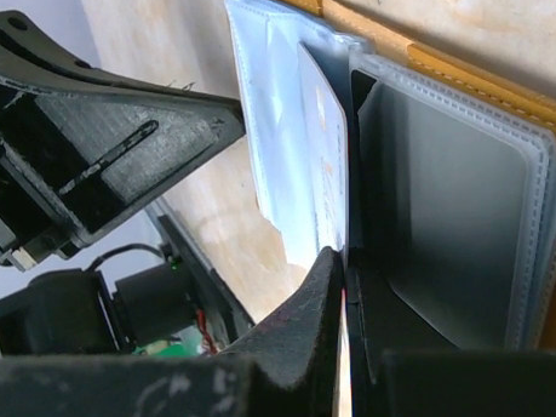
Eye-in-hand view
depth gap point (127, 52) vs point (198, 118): 9.5 inches
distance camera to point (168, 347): 18.9 inches
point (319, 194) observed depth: 6.5 inches
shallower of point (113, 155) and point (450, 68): Point (450, 68)
